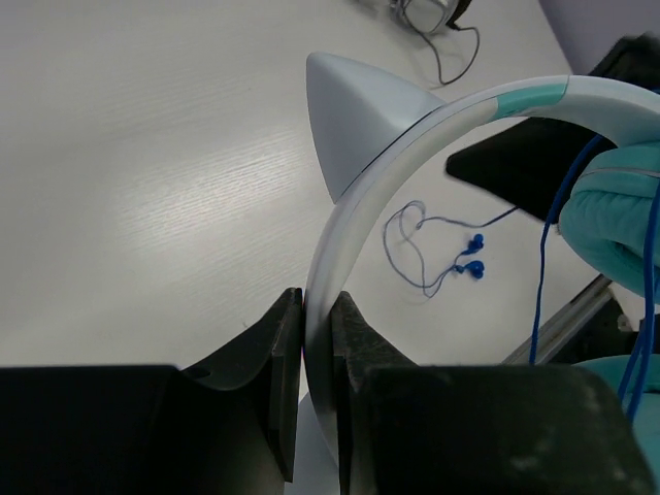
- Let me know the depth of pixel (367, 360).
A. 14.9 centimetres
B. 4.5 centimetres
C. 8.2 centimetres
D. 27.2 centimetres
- C.
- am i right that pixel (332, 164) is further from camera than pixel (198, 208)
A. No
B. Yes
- A.
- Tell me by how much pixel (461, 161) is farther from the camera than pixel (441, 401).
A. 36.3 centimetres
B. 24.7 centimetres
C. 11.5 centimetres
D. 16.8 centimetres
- B.
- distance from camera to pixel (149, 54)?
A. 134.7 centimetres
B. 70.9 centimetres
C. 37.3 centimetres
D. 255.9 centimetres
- C.
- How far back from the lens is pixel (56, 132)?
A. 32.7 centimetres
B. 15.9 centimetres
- A.
